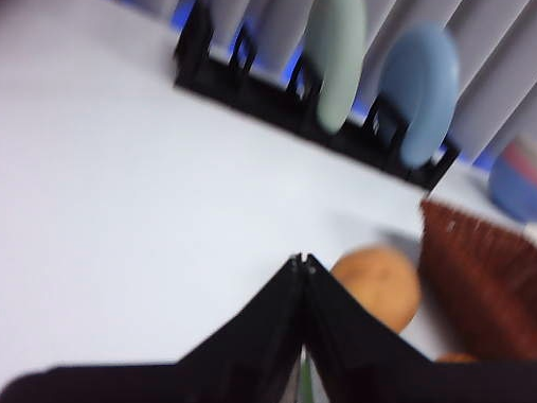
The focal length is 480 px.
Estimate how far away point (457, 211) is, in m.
0.508
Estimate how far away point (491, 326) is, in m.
0.375
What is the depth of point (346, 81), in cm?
57.8
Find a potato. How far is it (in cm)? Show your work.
Location: (379, 284)
Opposite edges: (353, 250), (416, 313)
Apparent size = √((416 − 353)² + (313 − 250)²) = 89 px
True size ≈ 5.9 cm
Distance from the camera = focal length × true size ÷ apparent size = 480 × 5.9 ÷ 89 = 31.8 cm
